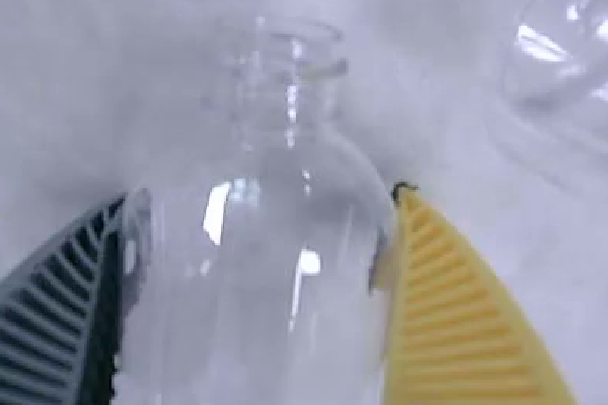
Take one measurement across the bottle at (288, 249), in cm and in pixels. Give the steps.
True span ≈ 4.8 cm
Edge pixels: (128, 243), (385, 253)
Span in the image = sqrt((385 - 128)^2 + (253 - 243)^2) = 257 px
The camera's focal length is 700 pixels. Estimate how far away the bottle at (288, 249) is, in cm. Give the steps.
Depth = focal length * true span / span in the image = 700 * 4.8 / 257 = 13.1 cm
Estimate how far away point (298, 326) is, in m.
0.130
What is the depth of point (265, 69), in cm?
12.8
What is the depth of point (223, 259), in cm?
13.2
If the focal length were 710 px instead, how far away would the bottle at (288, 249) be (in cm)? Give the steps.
Depth = focal length * true span / span in the image = 710 * 4.8 / 257 = 13.3 cm
